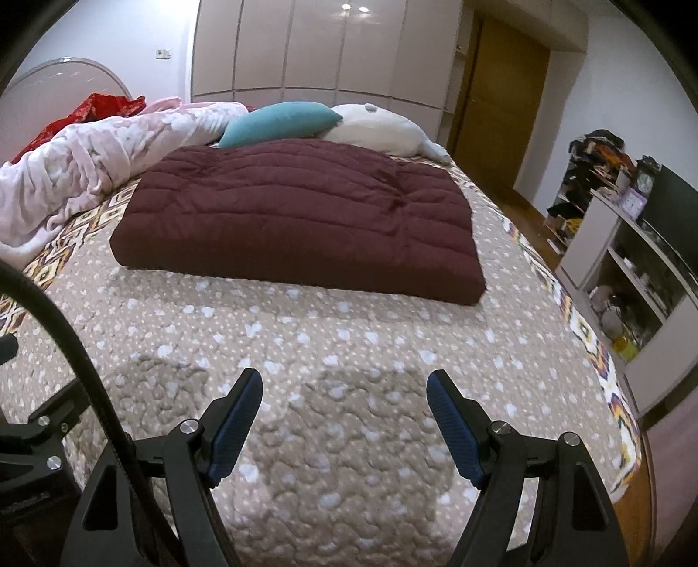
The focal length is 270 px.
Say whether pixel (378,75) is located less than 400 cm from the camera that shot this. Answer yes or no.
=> yes
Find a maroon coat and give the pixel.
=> (301,218)
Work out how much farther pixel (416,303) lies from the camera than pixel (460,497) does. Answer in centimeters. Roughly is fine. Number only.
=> 15
